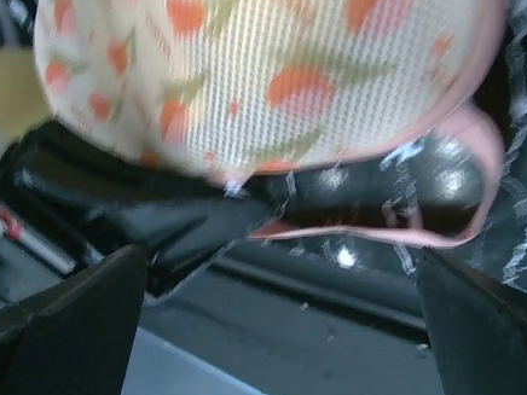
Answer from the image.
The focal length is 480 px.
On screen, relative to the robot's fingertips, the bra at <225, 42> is higher.
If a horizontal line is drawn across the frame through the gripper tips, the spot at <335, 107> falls above it.
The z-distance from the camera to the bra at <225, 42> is 7.5 in.
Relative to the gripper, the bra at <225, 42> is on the left.
